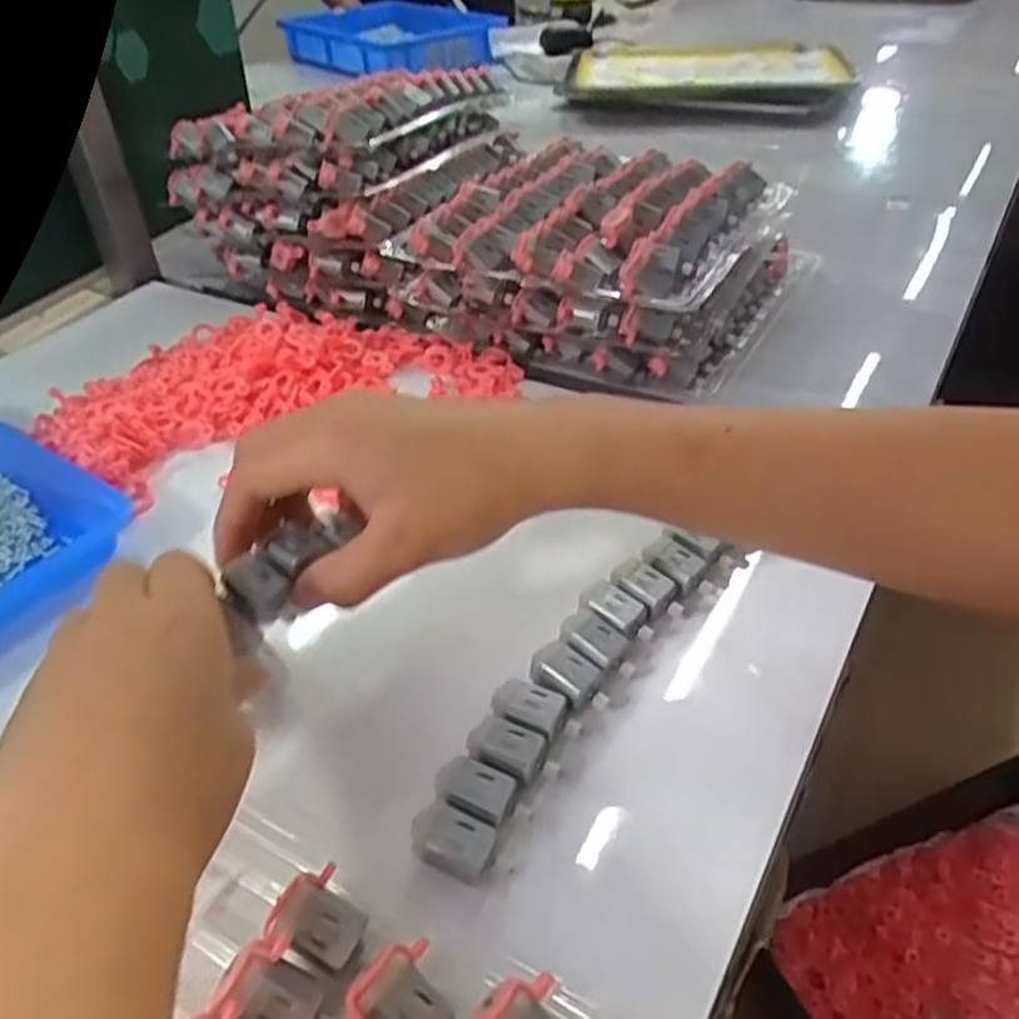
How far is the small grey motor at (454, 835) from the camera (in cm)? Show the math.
Edges: (412, 820), (491, 861)
Real span ≈ 3.0 cm
Span in pixels = sqrt((491 - 412)^2 + (861 - 820)^2) = 89 px
Focal length ≈ 840 px
Distance from the camera = focal length * real span / span in pixels = 840 * 3.0 / 89 = 28.3 cm
